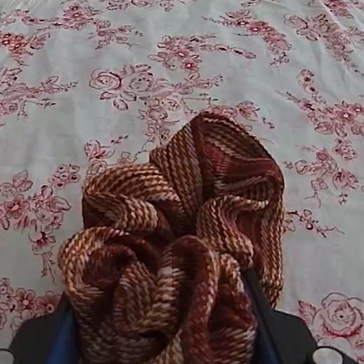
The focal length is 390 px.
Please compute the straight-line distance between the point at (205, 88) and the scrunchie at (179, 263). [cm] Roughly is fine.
Roughly 12 centimeters
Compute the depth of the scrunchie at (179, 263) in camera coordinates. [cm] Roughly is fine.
Roughly 10 centimeters
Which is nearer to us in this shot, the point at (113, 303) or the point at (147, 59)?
The point at (113, 303)
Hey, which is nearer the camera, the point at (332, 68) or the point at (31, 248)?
The point at (31, 248)
